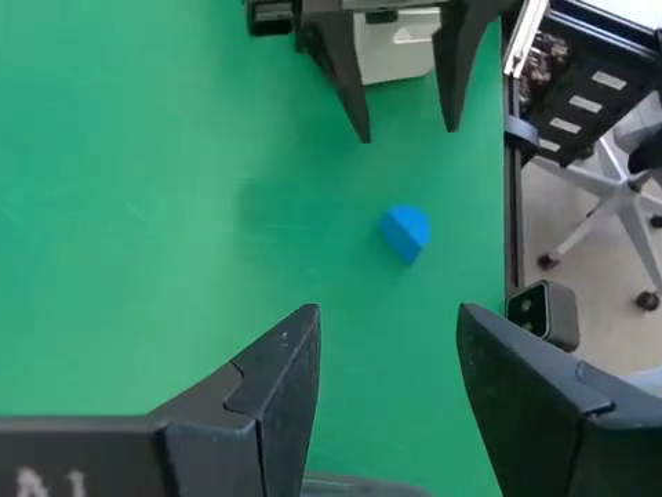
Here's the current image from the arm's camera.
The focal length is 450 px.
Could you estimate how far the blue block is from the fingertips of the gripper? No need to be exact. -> 218 millimetres
